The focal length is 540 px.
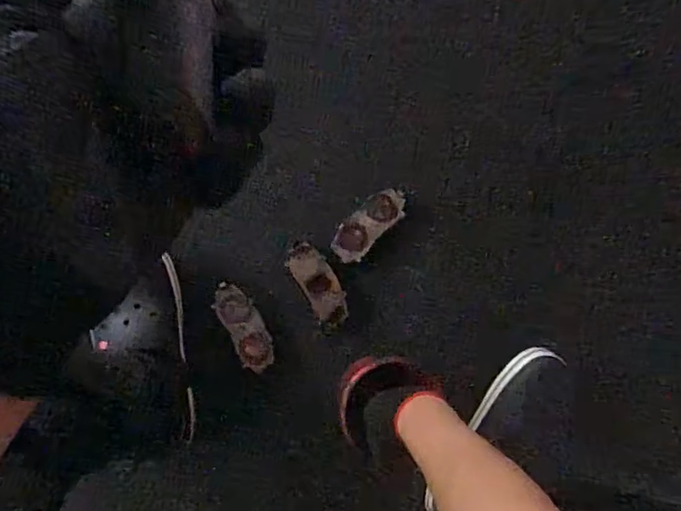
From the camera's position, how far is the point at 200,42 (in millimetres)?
686

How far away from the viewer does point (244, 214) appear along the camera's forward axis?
29.74 inches

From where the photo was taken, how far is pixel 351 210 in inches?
31.06

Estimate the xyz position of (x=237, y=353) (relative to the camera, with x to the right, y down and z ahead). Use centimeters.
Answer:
(-14.4, 13.7, 74.6)

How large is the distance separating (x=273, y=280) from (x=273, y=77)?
0.280 metres

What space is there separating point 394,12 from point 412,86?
9.8 centimetres

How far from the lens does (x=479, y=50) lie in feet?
2.381

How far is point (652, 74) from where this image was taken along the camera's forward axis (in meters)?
0.630

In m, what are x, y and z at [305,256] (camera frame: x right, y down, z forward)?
(-0.052, 0.002, 0.780)

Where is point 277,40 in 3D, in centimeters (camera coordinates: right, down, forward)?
(-8.4, -28.6, 72.5)

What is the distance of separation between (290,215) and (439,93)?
0.266m

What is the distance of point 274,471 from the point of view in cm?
72.6

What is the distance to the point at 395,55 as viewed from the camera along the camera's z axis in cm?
74.3

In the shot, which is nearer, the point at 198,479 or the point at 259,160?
the point at 198,479

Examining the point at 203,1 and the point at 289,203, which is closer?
the point at 203,1

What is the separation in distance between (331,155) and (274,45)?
165mm

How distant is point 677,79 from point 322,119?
42.2 cm

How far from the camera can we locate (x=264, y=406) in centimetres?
74.6

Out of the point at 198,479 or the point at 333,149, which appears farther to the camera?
the point at 333,149

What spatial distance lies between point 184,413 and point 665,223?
61.9 cm

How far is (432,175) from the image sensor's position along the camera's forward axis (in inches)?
30.93
